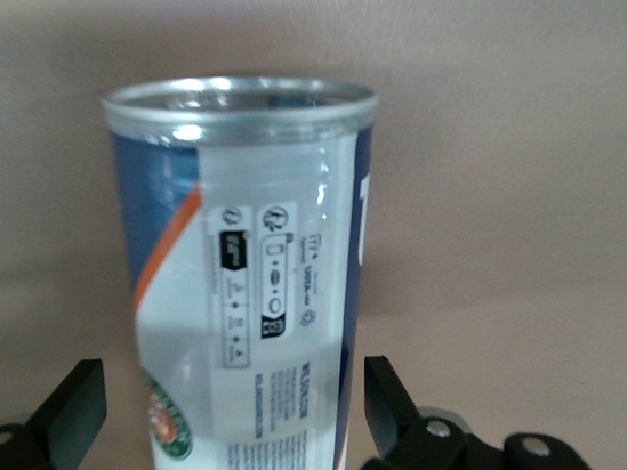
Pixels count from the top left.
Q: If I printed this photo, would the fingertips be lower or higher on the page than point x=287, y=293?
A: Lower
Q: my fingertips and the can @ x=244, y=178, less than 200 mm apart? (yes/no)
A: Yes
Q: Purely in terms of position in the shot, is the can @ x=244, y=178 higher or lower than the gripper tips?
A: Higher
